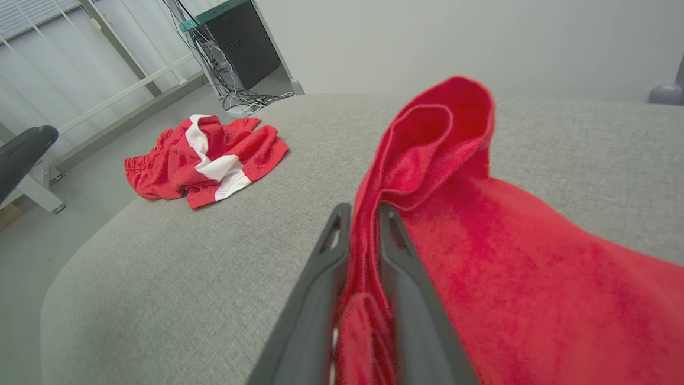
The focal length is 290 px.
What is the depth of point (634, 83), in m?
0.433
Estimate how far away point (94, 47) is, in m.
2.225
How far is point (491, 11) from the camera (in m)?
0.494
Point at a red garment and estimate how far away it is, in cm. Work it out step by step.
Pixel: (210, 157)
Opposite edges: (140, 195), (253, 130)
Apparent size = √((253 − 140)² + (195 − 130)²) = 130 px
Real size ≈ 17.0 cm
Depth = focal length × real size / apparent size = 290 × 17.0 / 130 = 37.9 cm
